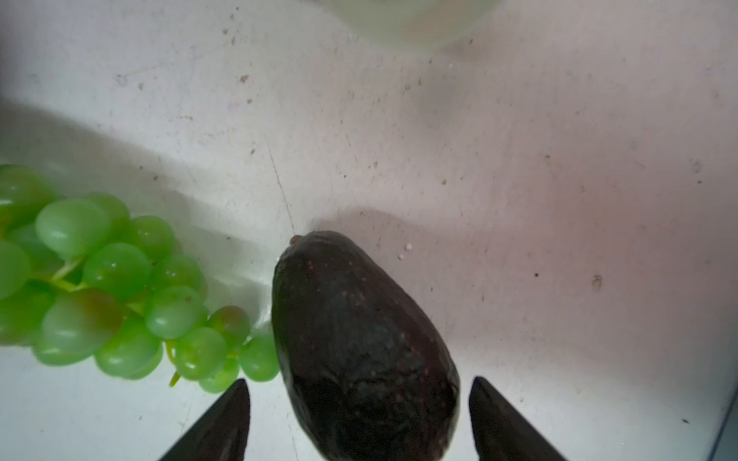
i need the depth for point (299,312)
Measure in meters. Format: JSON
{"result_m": 0.096}
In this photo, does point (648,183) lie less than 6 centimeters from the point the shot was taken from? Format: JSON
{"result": false}
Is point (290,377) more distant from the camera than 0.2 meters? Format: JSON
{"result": false}
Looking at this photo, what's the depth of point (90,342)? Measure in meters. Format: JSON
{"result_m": 0.083}
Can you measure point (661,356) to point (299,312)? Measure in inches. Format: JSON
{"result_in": 7.4}
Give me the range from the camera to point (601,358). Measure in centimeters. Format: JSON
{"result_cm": 15.1}
